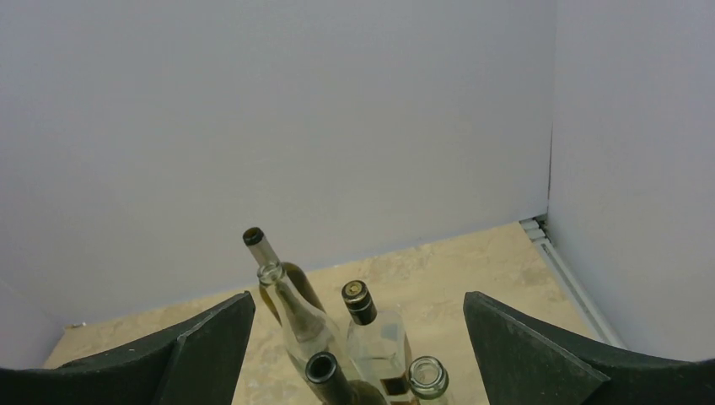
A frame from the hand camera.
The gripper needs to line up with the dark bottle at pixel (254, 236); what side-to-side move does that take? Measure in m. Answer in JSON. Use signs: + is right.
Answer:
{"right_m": -0.14}
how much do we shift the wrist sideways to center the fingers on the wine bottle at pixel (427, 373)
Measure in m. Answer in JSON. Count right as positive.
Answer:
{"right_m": 0.05}
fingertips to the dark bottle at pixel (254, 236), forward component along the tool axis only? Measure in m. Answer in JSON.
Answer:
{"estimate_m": 0.26}
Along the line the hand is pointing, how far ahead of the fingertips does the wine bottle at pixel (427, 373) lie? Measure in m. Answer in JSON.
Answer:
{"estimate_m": 0.04}
